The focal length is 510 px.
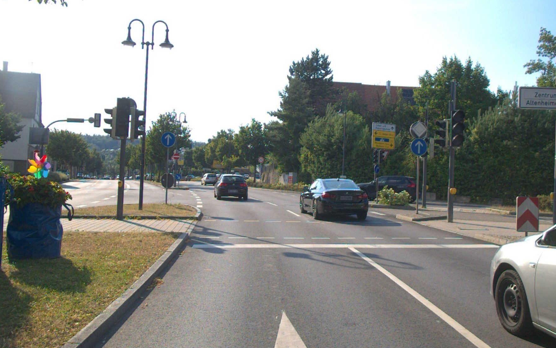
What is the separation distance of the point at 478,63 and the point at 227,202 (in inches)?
1497

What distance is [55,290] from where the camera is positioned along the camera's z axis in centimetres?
600

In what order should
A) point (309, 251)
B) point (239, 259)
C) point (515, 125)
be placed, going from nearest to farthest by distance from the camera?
point (239, 259) < point (309, 251) < point (515, 125)

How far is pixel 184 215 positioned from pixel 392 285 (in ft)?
34.1

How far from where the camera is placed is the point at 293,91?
5726 cm

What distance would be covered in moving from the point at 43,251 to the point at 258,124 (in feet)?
158

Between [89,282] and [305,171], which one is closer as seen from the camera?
[89,282]

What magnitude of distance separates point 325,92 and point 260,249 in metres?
53.9

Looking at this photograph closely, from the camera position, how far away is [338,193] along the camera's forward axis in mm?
16538

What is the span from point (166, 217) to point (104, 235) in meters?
4.94

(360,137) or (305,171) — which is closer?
(360,137)

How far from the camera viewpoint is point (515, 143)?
107 feet

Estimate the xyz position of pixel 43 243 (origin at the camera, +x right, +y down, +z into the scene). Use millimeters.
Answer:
(-3577, 1011, 7768)

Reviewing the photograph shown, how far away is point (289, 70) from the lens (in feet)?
216

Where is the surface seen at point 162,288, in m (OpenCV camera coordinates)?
(-1.52, 1.43, 6.71)

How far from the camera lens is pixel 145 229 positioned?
13.1 m

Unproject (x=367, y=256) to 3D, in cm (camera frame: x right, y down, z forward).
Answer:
(168, 148, 959)

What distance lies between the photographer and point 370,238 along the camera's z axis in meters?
12.3

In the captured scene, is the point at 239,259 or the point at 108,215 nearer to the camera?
the point at 239,259

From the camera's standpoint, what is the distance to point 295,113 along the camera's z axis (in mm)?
57237

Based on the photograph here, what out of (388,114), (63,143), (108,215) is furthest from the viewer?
(63,143)

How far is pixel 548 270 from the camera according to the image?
4507mm

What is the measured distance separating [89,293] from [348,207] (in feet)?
38.5
